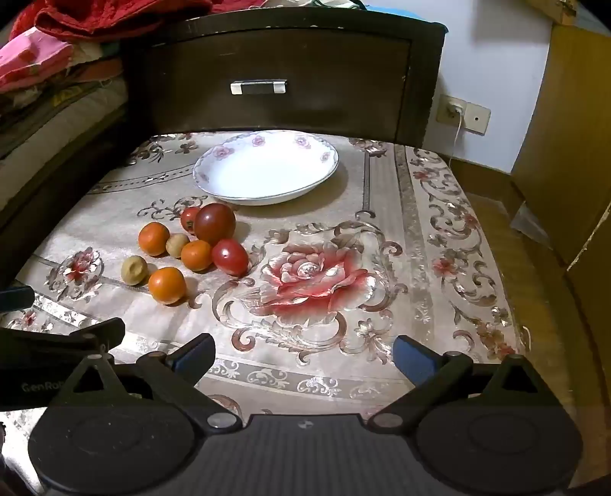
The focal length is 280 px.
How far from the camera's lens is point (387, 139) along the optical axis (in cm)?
41.7

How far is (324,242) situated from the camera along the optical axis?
273 millimetres

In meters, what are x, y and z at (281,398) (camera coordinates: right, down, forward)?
(-0.018, 0.087, 0.175)

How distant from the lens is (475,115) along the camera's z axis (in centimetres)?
64.8

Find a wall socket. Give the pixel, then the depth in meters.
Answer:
(463, 112), 0.651 meters

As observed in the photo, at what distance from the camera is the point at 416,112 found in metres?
0.369

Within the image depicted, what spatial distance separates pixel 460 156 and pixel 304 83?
2.078 ft

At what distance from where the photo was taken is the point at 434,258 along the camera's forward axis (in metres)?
0.255

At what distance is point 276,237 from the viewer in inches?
11.01

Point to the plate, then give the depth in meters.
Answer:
[267,170], 0.354 meters

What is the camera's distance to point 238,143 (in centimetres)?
37.4

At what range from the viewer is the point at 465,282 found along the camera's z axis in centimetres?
23.5

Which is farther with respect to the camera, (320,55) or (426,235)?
(320,55)

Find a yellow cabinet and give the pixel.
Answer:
(565, 132)

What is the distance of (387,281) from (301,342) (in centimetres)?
9.3

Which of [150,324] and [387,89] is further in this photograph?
[387,89]

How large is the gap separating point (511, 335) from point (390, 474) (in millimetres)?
227

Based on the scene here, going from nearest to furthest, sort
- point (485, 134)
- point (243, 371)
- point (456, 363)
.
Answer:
1. point (456, 363)
2. point (243, 371)
3. point (485, 134)

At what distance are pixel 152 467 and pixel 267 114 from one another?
482 mm

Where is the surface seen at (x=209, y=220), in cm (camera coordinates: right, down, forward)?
(-9.1, -4.5, 24.9)
